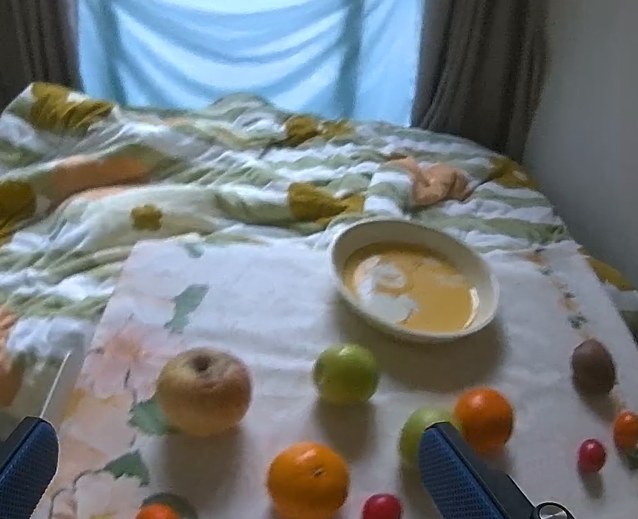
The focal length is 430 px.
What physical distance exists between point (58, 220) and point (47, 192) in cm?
11.3

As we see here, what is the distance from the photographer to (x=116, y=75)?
1.437 meters

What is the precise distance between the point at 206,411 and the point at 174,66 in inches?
60.20

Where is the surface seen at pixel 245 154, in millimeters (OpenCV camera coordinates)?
(-177, -264, 1041)

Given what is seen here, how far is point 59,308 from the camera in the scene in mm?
620

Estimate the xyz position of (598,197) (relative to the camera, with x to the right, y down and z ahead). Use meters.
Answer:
(0.850, -0.201, 1.074)

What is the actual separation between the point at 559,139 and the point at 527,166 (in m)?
0.219

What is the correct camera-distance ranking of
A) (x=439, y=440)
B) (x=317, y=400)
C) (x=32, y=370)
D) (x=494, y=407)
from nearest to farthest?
(x=439, y=440) < (x=494, y=407) < (x=317, y=400) < (x=32, y=370)

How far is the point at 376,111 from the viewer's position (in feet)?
5.468

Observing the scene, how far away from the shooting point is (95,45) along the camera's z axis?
1337 mm

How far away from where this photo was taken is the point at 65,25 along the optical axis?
3.688 ft

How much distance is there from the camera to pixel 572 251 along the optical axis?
58.6 cm

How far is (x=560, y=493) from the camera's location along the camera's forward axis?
11.59 inches

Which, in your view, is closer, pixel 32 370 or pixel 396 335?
pixel 396 335

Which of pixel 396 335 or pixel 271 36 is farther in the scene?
pixel 271 36

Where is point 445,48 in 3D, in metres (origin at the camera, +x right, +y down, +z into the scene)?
(0.489, -0.767, 1.380)

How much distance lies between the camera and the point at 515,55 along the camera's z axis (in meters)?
1.347

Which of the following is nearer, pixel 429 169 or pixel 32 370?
pixel 32 370

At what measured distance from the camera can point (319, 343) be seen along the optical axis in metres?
0.403

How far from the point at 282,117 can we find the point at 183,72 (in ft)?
1.643

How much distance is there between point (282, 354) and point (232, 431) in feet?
0.303

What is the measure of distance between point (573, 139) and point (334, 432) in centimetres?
129.6

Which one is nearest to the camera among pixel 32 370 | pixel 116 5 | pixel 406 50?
pixel 32 370
